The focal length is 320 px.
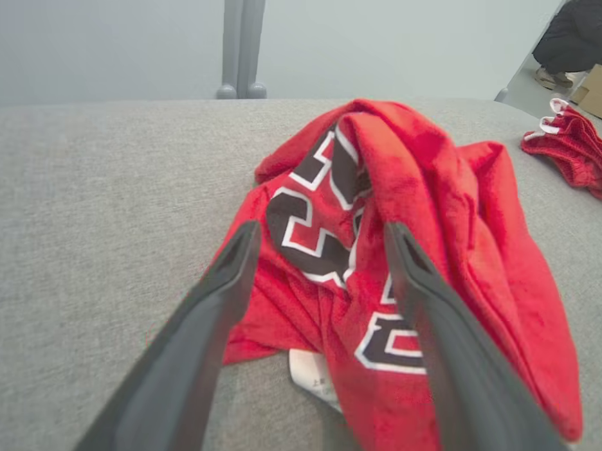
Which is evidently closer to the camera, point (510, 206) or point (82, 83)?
point (510, 206)

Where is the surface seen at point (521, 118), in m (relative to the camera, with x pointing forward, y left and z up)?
(0.504, -0.371, 0.181)

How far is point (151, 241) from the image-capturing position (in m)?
0.180

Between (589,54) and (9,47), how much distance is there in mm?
3148

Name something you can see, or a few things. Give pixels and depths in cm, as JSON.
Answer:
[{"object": "garment", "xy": [415, 184], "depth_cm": 11.4}, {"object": "person", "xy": [581, 30], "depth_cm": 203.2}]

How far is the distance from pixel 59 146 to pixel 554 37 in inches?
124.28

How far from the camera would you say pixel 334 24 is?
24.89 inches

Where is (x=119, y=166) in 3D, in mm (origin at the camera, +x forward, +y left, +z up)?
(218, 125, 41)

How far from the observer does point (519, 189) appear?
1.026ft

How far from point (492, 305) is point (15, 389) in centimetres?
18.2

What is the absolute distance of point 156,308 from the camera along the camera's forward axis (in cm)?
15.5

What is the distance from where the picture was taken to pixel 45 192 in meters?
0.190

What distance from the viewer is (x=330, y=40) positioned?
65.6 cm

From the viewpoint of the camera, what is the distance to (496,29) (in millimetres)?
840

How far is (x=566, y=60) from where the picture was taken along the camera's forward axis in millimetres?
2185

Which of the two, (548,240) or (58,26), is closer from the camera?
(548,240)

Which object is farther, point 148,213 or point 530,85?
point 530,85
